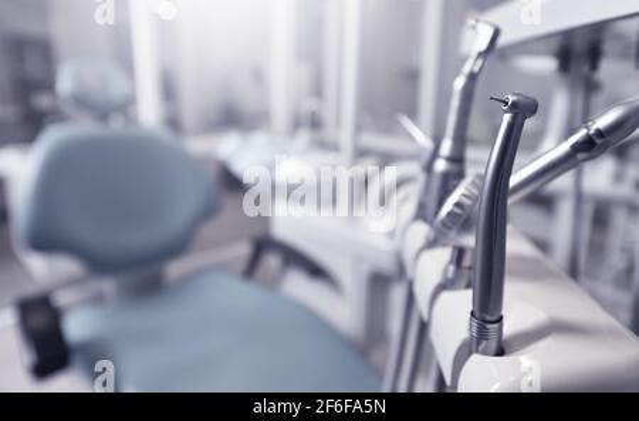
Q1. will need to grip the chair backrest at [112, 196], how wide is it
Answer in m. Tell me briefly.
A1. Approximately 0.52 meters.

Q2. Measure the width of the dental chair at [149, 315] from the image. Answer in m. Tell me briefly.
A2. Roughly 0.60 meters.

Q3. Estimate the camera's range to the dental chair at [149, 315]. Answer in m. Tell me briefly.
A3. Around 1.36 meters.

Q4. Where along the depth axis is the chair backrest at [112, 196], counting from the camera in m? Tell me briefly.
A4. I'd estimate 1.42 meters.

